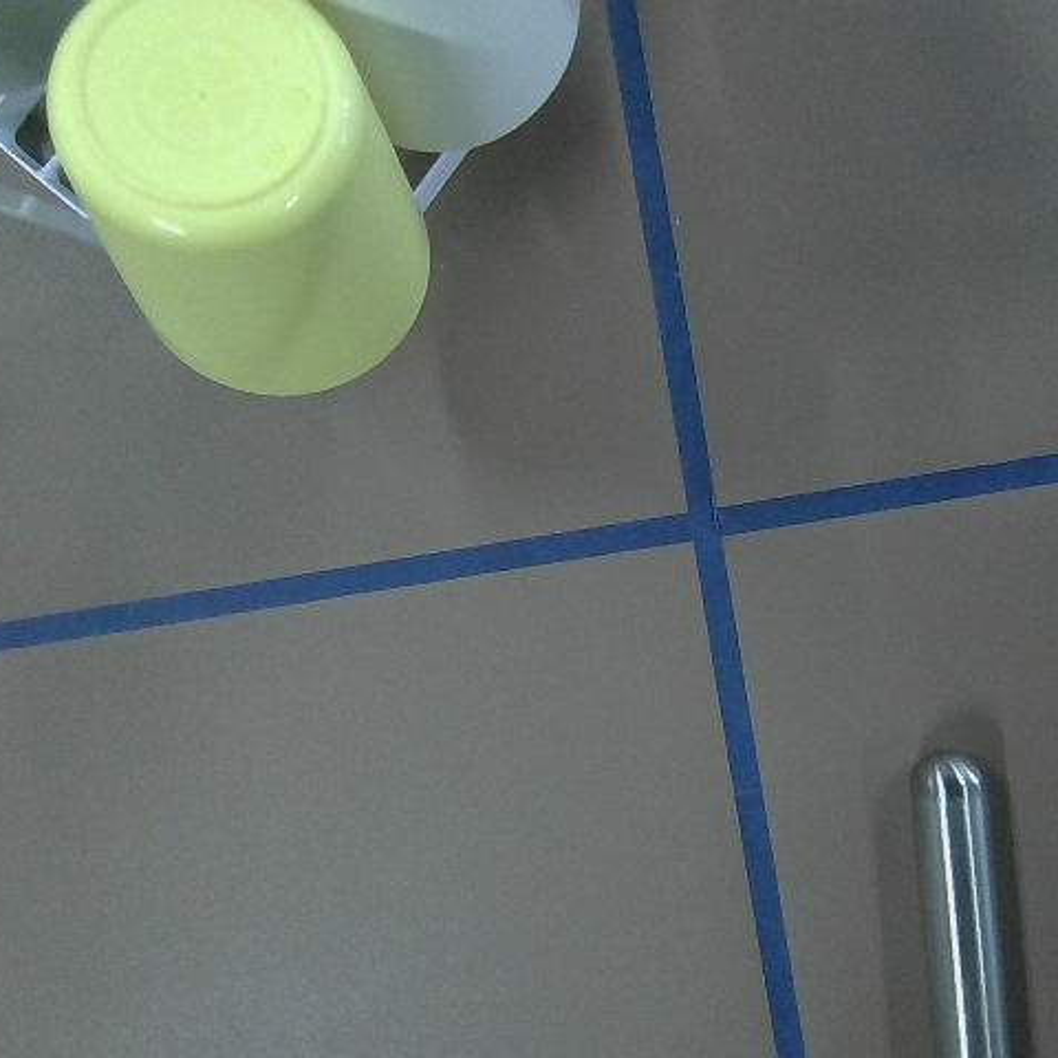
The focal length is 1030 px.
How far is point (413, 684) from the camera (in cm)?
35.6
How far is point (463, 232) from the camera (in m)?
0.347
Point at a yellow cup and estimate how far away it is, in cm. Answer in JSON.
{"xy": [223, 144], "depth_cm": 19.4}
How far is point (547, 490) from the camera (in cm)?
35.0
